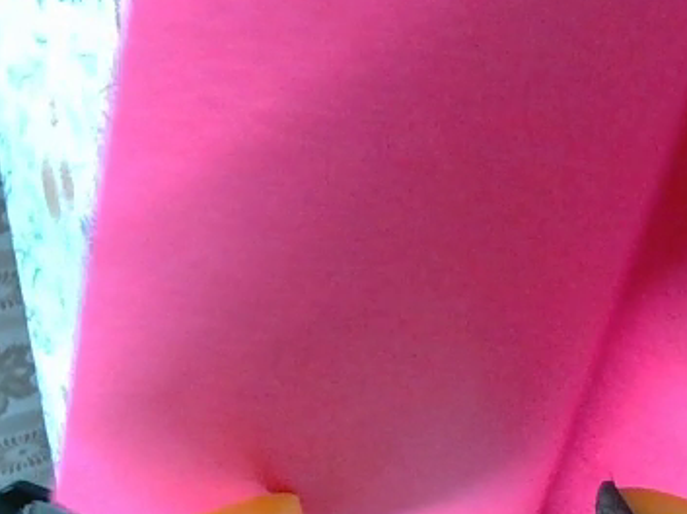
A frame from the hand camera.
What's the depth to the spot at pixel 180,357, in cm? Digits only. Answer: 8.2
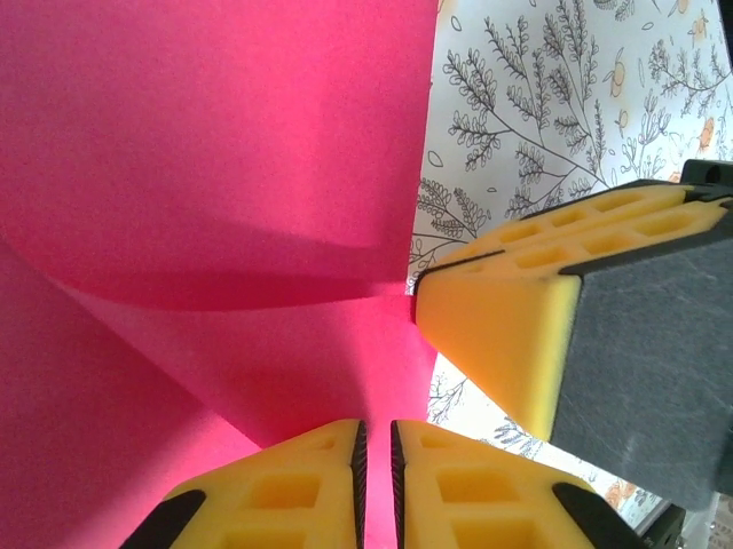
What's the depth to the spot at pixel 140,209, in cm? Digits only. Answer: 8.5
